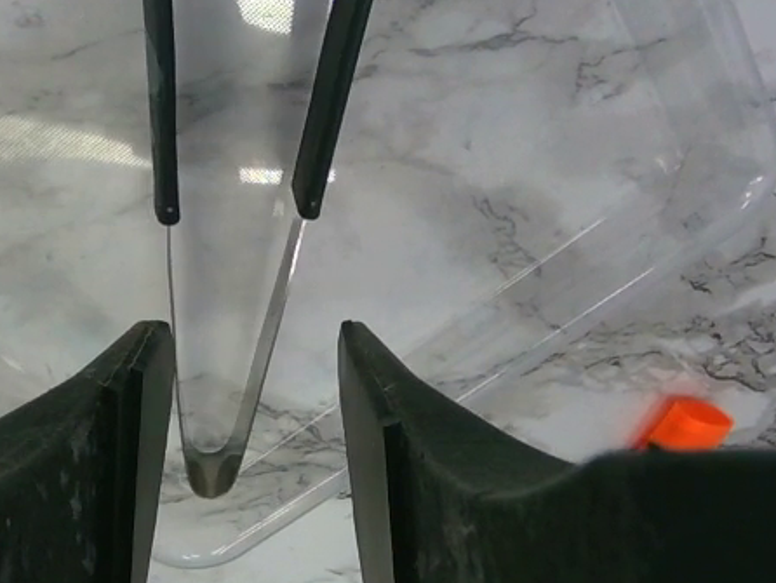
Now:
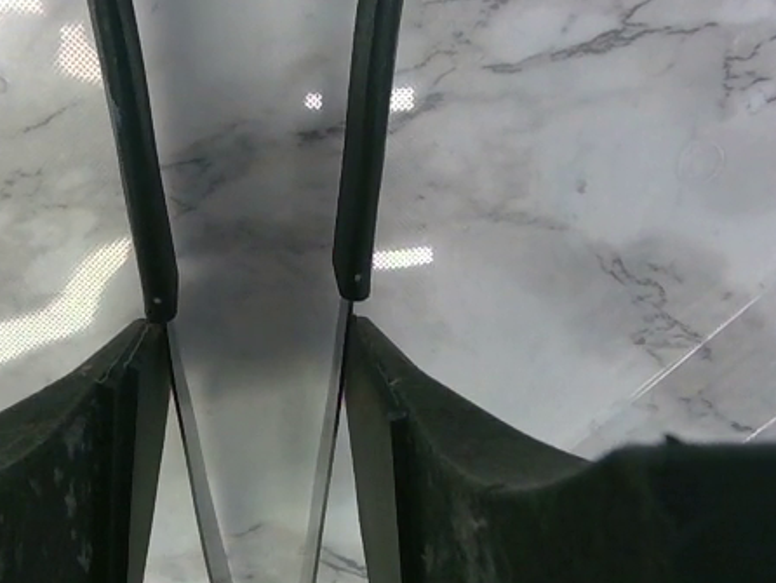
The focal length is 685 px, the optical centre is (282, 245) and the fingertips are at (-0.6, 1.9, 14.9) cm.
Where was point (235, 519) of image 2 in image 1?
[188, 369]
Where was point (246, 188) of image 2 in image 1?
[223, 121]
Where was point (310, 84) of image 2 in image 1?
[281, 48]
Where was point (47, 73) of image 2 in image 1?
[76, 16]
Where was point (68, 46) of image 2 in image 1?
out of view
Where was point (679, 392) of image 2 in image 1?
[516, 298]
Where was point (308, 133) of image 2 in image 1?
[275, 84]
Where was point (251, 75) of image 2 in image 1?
[237, 37]
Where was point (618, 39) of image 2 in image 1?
[508, 40]
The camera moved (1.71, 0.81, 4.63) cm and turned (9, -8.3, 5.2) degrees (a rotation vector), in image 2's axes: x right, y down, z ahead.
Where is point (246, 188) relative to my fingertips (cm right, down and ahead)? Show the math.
Same point in image 1: (223, 121)
Lens distortion: small
Corrected for the turn = (223, 121) rotated by (-9, 8.3, -5.2) degrees = (317, 231)
Parallax in x = 317 − 246 = 71 px
Pixels from centre = 317 − 282 = 35 px
Depth = (focal length × move right − pixels from centre × move ahead) ÷ parallax = (685 × 1.71 − 35 × 4.63) ÷ 71 = (1171.35 − 162.05) ÷ 71 = 1009.3 ÷ 71 = 14.2 cm
Right of the camera = (x − centre x) × depth ÷ focal length = (246 − 282) × 14.2 ÷ 685 = -0.7 cm
Down from the camera = (y − centre y) × depth ÷ focal length = (188 − 245) × 14.2 ÷ 685 = -1.2 cm
From the fingertips = (right, down, depth) − fingertips = (-0.7, -1.2, 14.2) − (-0.6, 1.9, 14.9) = (-0.1, -3.1, -0.7) cm
Between the fingers? no
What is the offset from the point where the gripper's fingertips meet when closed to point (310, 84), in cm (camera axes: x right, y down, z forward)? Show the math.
Same point in image 1: (281, 48)
Lens distortion: small
Corrected for the turn = (281, 48) rotated by (-9, 8.3, -5.2) degrees = (367, 156)
Parallax in y = 156 − 84 = 72 px
Pixels from centre = 156 − 245 = -89 px
Depth = (focal length × move down − pixels from centre × move ahead) ÷ parallax = (685 × 0.81 − (-89) × 4.63) ÷ 72 = (554.85 − (-412.07)) ÷ 72 = 966.92 ÷ 72 = 13.4 cm
Right of the camera = (x − centre x) × depth ÷ focal length = (310 − 282) × 13.4 ÷ 685 = 0.5 cm
Down from the camera = (y − centre y) × depth ÷ focal length = (84 − 245) × 13.4 ÷ 685 = -3.1 cm
From the fingertips = (right, down, depth) − fingertips = (0.5, -3.1, 13.4) − (-0.6, 1.9, 14.9) = (1.1, -5.0, -1.5) cm
Between the fingers? no
